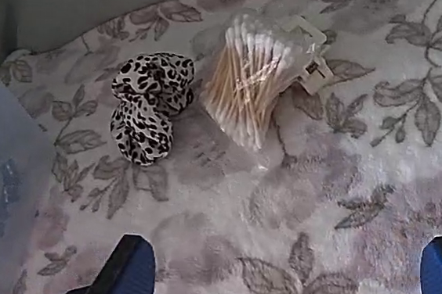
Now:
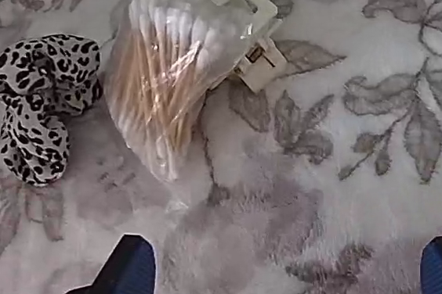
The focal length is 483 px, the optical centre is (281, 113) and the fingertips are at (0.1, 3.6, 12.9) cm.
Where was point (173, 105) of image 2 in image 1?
[259, 99]
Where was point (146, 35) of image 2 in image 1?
[240, 51]
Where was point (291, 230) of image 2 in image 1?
[340, 179]
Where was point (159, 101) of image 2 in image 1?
[249, 96]
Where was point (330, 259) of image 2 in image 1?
[366, 195]
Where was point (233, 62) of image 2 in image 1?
[298, 72]
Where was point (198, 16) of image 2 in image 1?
[278, 39]
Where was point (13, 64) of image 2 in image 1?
[136, 71]
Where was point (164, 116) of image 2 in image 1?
[252, 107]
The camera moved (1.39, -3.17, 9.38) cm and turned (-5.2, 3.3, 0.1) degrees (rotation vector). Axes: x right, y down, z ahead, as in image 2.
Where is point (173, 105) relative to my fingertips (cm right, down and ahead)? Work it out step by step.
Match in image 1: (259, 99)
Lens distortion: small
Without the rotation = (259, 99) rotated by (5.2, -3.3, -0.1) degrees = (231, 55)
Disparity in x = 231 - 173 = 58 px
Pixels from centre = 231 - 281 = -50 px
Depth = (focal length * move right - pixels from centre * move ahead) / disparity = (483 * 1.39 - (-50) * 9.38) / 58 = (671.37 - (-469)) / 58 = 1140.37 / 58 = 19.7 cm
Right of the camera = (x - centre x) * depth / focal length = (173 - 281) * 19.7 / 483 = -4.4 cm
Down from the camera = (y - centre y) * depth / focal length = (105 - 113) * 19.7 / 483 = -0.3 cm
From the fingertips = (right, down, depth) - fingertips = (-4.4, -0.3, 19.7) - (0.1, 3.6, 12.9) = (-4.5, -3.9, 6.8) cm
Between the fingers? no
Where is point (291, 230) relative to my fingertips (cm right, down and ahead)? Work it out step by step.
Match in image 1: (340, 179)
Lens distortion: small
Without the rotation = (340, 179) rotated by (5.2, -3.3, -0.1) degrees = (312, 134)
Disparity in y = 134 - 230 = -96 px
Pixels from centre = 134 - 113 = 21 px
Depth = (focal length * move down - pixels from centre * move ahead) / disparity = (483 * (-3.17) - 21 * 9.38) / (-96) = (-1531.11 - 196.98) / (-96) = -1728.09 / (-96) = 18.0 cm
Right of the camera = (x - centre x) * depth / focal length = (291 - 281) * 18.0 / 483 = 0.4 cm
Down from the camera = (y - centre y) * depth / focal length = (230 - 113) * 18.0 / 483 = 4.4 cm
From the fingertips = (right, down, depth) - fingertips = (0.4, 4.4, 18.0) - (0.1, 3.6, 12.9) = (0.3, 0.8, 5.1) cm
Between the fingers? no
